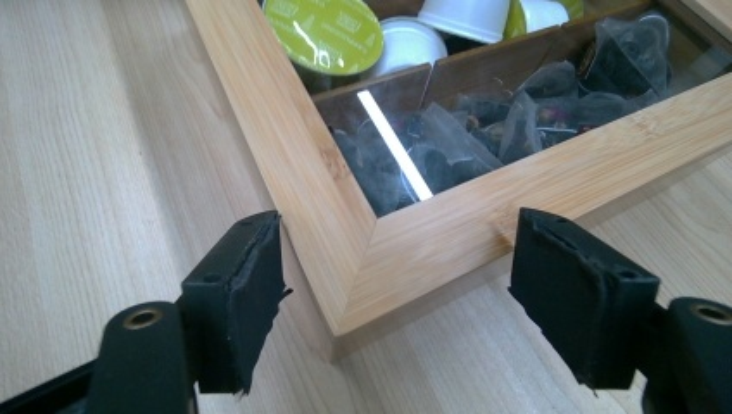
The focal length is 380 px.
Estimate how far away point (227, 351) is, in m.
0.067
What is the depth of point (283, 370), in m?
0.162
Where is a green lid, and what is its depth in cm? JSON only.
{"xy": [328, 33], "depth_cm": 15.8}
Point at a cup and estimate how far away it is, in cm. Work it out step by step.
Position in the image: (472, 19)
Edges: (422, 21), (504, 21)
Apparent size = 504 − 422 = 82 px
True size ≈ 4.1 cm
Distance = focal length × true size ÷ apparent size = 380 × 4.1 ÷ 82 = 19.0 cm
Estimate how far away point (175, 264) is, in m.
0.177
